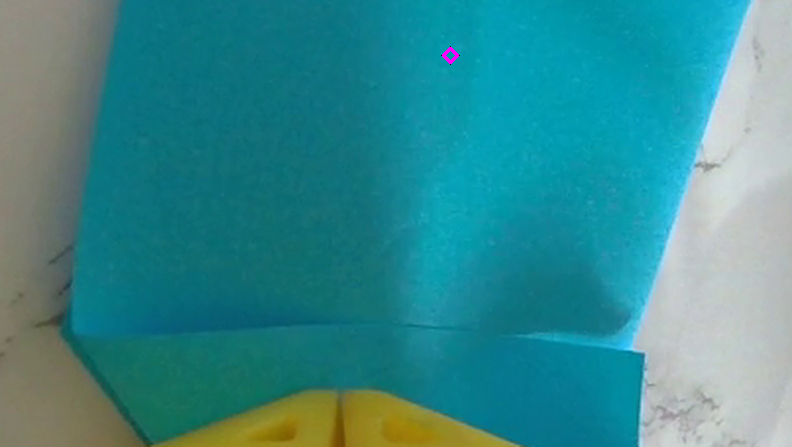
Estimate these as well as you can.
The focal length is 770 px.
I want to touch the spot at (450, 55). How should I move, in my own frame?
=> 0.5 inches right / 1.7 inches up / 0.6 inches forward.
